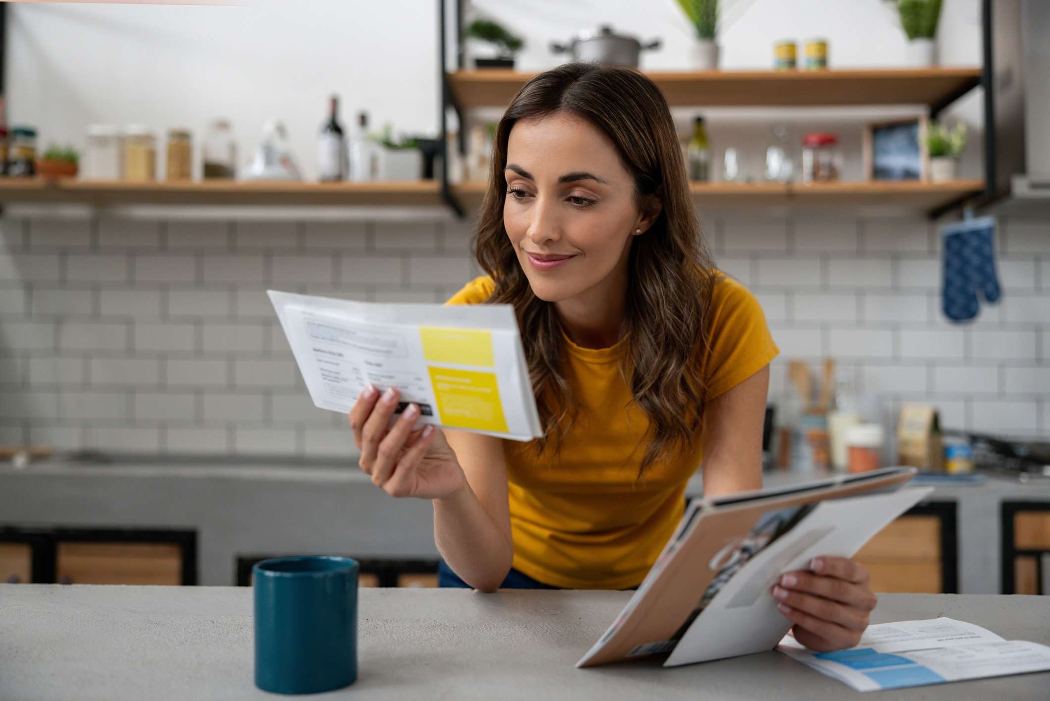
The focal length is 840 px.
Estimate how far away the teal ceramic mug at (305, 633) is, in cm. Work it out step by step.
Edge pixels: (305, 555), (305, 694)
Real span ≈ 12.4 cm
Span in pixels = 694 - 555 = 139 px
Depth = focal length × real span / span in pixels = 840 × 12.4 / 139 = 74.9 cm
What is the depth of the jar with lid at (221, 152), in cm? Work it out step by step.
Edge pixels: (219, 118), (219, 179)
Real span ≈ 21.0 cm
Span in pixels = 179 - 118 = 61 px
Depth = focal length × real span / span in pixels = 840 × 21.0 / 61 = 289.2 cm
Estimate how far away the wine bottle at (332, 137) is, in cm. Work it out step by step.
Edge pixels: (332, 95), (332, 181)
Real span ≈ 28.7 cm
Span in pixels = 181 - 95 = 86 px
Depth = focal length × real span / span in pixels = 840 × 28.7 / 86 = 280.3 cm
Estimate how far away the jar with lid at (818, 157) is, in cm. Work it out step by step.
Edge pixels: (821, 132), (821, 182)
Real span ≈ 16.6 cm
Span in pixels = 182 - 132 = 50 px
Depth = focal length × real span / span in pixels = 840 × 16.6 / 50 = 278.9 cm
